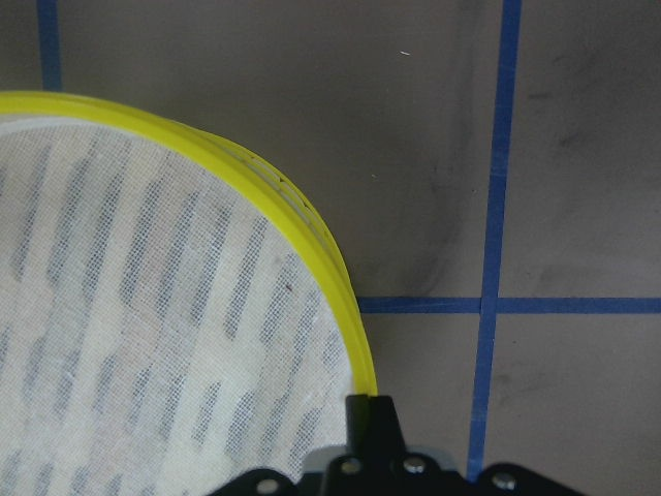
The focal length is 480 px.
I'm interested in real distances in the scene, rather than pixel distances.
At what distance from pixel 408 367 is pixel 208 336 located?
0.139 metres

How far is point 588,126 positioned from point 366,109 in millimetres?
122

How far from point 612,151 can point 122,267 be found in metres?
0.257

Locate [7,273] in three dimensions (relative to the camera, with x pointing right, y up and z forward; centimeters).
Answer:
(-12.4, -0.9, 18.3)

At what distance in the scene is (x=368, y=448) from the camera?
0.404ft

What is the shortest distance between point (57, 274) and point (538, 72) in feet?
0.820

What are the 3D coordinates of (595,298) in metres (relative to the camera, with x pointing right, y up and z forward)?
(0.155, -0.028, 0.281)

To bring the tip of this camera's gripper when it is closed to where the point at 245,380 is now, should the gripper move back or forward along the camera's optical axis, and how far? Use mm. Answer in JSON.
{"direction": "forward", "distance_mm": 31}

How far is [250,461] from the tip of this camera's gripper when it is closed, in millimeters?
62

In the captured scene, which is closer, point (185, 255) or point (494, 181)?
point (185, 255)

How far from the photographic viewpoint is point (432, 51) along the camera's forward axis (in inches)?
9.90

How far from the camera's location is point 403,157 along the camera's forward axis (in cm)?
26.2

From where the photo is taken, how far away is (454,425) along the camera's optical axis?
0.964ft

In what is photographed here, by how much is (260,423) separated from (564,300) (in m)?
0.191

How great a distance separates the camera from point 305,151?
25.9 cm

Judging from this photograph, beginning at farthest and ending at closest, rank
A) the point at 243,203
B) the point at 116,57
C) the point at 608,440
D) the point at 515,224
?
the point at 608,440
the point at 515,224
the point at 116,57
the point at 243,203

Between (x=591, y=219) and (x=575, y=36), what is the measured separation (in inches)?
3.90

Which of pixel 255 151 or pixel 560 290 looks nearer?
pixel 255 151

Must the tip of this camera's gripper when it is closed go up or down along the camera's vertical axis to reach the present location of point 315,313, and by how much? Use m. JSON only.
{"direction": "up", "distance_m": 0.034}

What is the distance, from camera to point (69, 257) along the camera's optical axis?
18.4cm

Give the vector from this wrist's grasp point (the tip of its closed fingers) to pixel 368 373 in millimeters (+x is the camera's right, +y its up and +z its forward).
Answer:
(0, 17, -4)

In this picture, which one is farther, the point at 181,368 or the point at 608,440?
the point at 608,440

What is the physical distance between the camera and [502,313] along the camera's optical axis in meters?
0.281

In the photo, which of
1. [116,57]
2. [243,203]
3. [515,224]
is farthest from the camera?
[515,224]

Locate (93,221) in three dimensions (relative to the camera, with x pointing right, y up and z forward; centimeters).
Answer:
(-9.0, 1.1, 18.2)

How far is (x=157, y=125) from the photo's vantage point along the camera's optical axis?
0.148 m

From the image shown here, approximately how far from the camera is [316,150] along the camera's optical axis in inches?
10.22
